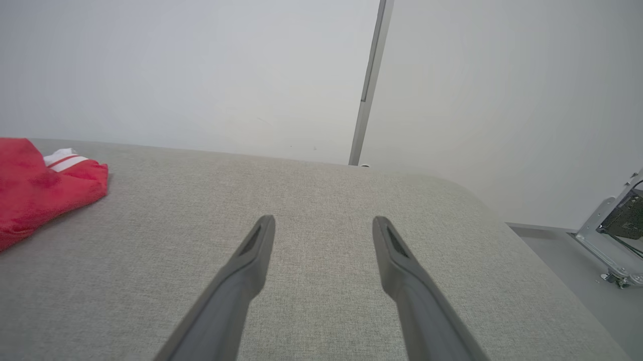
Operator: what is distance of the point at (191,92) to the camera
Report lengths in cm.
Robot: The point at (191,92) has a depth from the camera of 57.3cm.
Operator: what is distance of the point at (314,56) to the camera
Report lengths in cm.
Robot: The point at (314,56) has a depth from the camera of 54.8cm.
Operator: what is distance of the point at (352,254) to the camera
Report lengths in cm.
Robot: The point at (352,254) has a depth from the camera of 25.7cm.
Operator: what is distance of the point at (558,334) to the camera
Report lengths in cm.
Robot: The point at (558,334) has a depth from the camera of 21.9cm.
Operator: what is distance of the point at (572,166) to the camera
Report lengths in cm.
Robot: The point at (572,166) has a depth from the camera of 74.9cm.
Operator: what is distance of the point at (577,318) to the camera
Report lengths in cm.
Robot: The point at (577,318) has a depth from the camera of 24.1cm.
